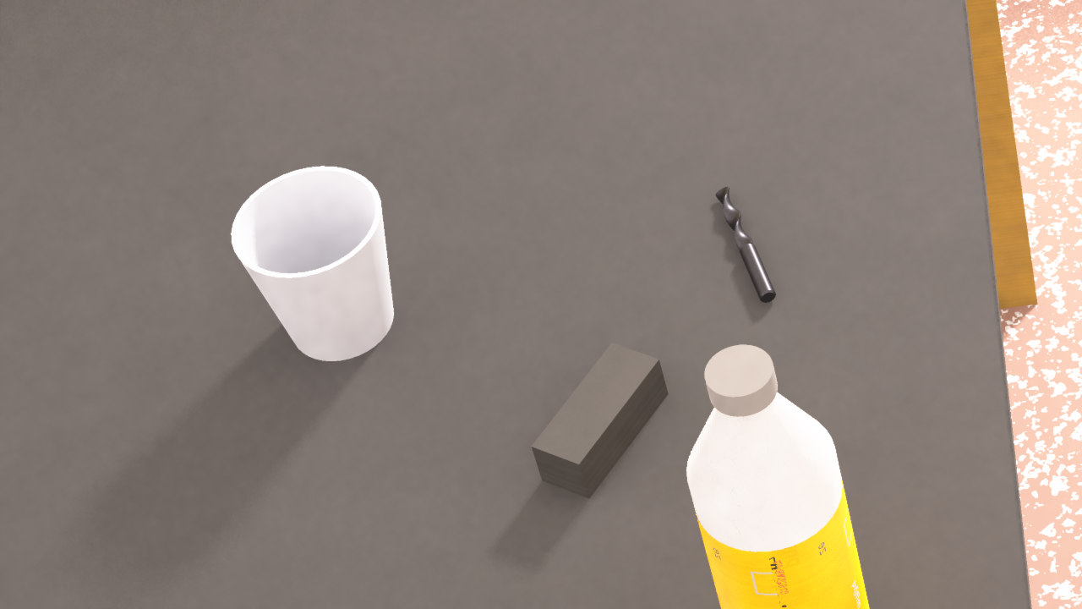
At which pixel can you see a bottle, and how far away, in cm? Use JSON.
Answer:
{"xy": [770, 496], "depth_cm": 141.1}

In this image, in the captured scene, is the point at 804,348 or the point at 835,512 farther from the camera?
the point at 804,348

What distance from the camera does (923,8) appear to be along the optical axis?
1.833 m

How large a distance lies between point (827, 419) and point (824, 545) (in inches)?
8.08

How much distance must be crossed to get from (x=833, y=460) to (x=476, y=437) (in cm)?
29.8

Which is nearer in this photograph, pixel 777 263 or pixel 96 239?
pixel 777 263

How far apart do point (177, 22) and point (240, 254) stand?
0.310m

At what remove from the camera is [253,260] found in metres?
1.718

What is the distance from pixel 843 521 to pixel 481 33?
54.3 centimetres

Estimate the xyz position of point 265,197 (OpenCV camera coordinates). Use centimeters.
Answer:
(-14.7, -5.7, 172.6)

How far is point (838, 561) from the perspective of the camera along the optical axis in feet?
4.775

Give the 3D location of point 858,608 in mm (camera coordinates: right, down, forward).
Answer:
(146, 140, 1489)

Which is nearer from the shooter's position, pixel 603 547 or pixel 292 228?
pixel 603 547

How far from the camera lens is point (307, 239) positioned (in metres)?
1.751

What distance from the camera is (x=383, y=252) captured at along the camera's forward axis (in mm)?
1708

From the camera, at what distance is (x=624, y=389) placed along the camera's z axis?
164.4 cm

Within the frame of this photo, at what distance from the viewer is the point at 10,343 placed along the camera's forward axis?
1798 millimetres

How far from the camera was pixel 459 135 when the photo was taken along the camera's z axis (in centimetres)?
184.0
